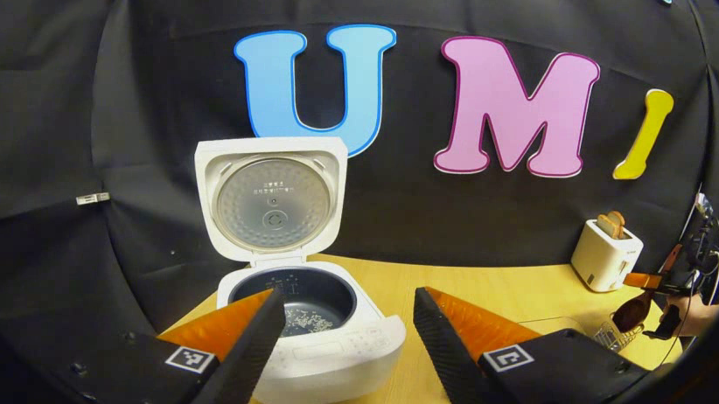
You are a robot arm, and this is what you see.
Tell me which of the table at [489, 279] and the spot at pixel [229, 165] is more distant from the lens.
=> the table at [489, 279]
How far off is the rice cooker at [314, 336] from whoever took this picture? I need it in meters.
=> 0.321 m
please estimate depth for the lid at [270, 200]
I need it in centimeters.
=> 45.5 cm
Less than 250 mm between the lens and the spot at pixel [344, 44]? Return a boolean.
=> false
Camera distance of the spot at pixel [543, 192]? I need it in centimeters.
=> 56.6 cm
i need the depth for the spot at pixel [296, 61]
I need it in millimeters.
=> 484 mm
